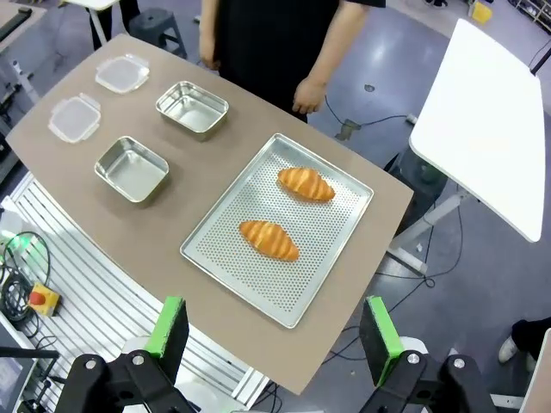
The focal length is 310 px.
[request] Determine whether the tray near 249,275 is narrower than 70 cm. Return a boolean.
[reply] True
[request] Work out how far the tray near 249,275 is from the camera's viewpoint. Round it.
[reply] 68 cm
